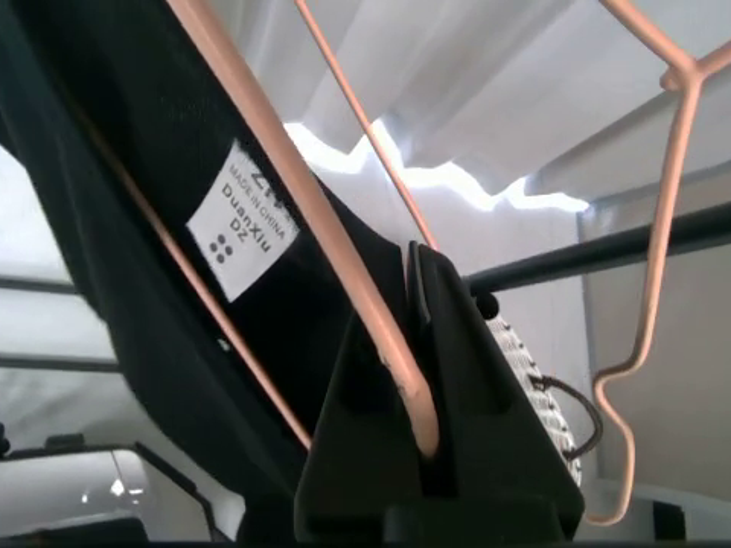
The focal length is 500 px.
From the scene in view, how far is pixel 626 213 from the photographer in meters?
1.33

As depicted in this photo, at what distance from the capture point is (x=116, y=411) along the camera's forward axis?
0.93 metres

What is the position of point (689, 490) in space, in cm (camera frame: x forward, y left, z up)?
(112.4, -74.3, -49.8)

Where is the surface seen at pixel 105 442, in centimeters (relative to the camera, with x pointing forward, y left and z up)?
(90.8, 48.1, -31.2)

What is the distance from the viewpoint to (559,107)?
92.9 cm

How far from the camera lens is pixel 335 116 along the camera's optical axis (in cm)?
101.8

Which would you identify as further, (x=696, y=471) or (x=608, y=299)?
(x=608, y=299)

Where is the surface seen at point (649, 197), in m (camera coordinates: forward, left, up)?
(1.269, -0.732, 0.199)

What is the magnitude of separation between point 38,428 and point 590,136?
1195mm

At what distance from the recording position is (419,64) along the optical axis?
2.745 ft

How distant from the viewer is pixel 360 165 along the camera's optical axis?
1.17 meters

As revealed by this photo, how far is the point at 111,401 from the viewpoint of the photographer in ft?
3.03

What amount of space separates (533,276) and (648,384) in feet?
3.65

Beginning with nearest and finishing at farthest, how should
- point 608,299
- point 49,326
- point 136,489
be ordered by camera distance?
point 136,489, point 49,326, point 608,299

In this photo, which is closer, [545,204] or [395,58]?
[395,58]

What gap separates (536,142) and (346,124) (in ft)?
1.34

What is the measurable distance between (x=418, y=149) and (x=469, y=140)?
4.81 inches

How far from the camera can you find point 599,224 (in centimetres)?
141.2

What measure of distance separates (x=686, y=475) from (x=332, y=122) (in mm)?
1135

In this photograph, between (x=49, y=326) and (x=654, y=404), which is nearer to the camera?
(x=49, y=326)

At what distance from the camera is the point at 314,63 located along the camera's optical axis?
870mm

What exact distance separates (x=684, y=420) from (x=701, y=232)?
1150mm

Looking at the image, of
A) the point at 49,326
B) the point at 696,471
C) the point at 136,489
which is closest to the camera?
the point at 136,489
